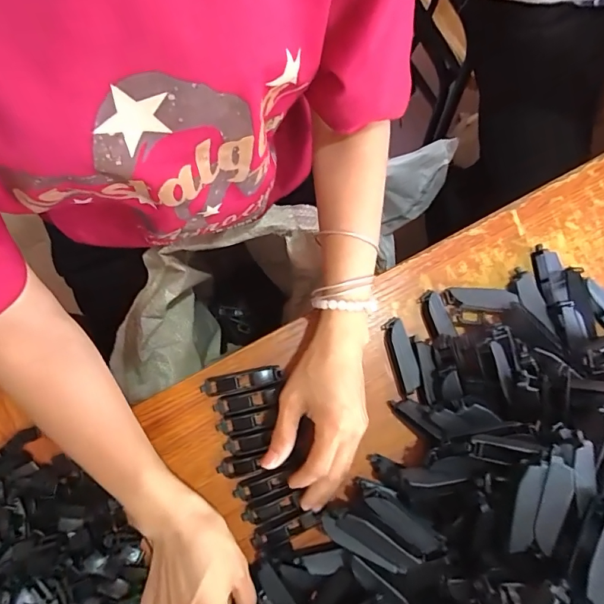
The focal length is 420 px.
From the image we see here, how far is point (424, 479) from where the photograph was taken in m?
0.345

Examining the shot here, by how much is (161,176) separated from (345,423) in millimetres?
217

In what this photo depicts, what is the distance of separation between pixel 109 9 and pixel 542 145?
1.925ft

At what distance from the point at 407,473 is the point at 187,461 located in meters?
0.198

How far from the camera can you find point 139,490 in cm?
31.3

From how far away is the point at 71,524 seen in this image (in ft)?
1.188

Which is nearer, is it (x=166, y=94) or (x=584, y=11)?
(x=166, y=94)

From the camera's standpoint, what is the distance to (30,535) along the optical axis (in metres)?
0.354

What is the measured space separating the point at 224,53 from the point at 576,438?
0.346 m

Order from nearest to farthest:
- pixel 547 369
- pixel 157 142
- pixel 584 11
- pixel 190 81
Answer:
pixel 190 81 < pixel 157 142 < pixel 547 369 < pixel 584 11

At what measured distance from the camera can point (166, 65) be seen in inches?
8.35

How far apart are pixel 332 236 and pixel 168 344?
283 mm

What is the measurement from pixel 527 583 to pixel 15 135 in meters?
0.417

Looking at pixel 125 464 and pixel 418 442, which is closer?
pixel 125 464

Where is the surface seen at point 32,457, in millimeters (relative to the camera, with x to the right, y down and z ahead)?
(-246, 143, 380)

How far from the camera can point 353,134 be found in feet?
1.160

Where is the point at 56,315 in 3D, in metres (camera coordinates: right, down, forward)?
(-0.194, 0.011, 0.333)

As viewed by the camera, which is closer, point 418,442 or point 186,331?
point 418,442

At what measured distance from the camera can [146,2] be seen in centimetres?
18.8

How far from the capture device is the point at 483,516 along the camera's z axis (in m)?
0.319

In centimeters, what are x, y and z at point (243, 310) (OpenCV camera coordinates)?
(-11.8, 1.8, 84.8)

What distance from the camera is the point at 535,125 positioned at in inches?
23.19

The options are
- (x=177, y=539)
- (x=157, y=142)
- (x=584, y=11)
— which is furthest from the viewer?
(x=584, y=11)
